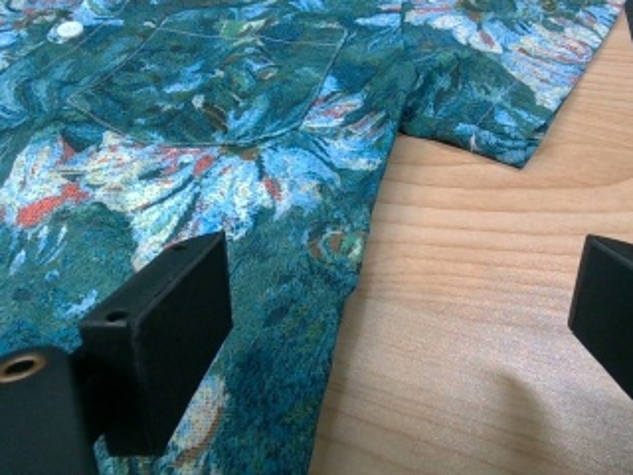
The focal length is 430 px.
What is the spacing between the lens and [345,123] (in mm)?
172

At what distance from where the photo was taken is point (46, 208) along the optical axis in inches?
6.26

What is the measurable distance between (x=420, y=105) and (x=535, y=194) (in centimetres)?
6.1

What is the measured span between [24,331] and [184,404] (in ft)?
0.260

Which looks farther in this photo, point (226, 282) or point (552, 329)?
point (552, 329)

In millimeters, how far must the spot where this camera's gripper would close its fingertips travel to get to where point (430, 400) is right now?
37

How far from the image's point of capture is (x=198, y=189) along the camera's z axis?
0.158 meters

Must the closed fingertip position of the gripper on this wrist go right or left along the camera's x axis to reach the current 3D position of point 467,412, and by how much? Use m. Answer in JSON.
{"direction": "right", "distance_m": 0.019}

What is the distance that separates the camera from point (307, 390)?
0.112 m

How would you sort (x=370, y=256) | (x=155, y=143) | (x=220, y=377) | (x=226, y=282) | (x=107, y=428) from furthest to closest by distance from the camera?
(x=155, y=143)
(x=370, y=256)
(x=220, y=377)
(x=226, y=282)
(x=107, y=428)

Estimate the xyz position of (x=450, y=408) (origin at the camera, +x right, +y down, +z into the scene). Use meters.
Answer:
(0.034, 0.044, 0.108)

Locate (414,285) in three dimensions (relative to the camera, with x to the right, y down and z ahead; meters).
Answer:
(0.030, 0.015, 0.130)

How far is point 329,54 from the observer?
20.7 centimetres

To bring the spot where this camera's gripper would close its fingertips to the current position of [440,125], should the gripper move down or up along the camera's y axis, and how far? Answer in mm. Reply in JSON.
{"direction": "up", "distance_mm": 52}

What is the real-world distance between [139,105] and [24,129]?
1.80 inches

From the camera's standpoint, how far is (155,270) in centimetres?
8.1

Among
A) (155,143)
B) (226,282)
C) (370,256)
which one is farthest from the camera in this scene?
(155,143)

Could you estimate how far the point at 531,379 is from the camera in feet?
0.360

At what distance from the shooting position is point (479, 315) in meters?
0.122

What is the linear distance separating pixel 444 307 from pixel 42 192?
0.147 meters

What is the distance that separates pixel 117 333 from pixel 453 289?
95mm

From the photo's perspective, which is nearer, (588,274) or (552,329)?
(588,274)

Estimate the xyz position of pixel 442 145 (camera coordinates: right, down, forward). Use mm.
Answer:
(50, -37, 167)

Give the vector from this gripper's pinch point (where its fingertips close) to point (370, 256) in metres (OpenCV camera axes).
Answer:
(-0.002, 0.000, 0.027)

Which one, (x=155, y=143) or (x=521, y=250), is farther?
(x=155, y=143)

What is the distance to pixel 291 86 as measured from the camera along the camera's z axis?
19.3 centimetres

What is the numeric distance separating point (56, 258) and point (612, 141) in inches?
8.14
